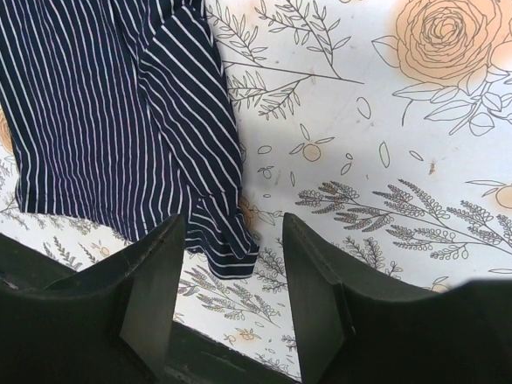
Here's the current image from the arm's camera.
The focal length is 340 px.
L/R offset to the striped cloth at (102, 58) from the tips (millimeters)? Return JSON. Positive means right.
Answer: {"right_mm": -78}
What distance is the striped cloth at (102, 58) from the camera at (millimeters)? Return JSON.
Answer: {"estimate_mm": 201}
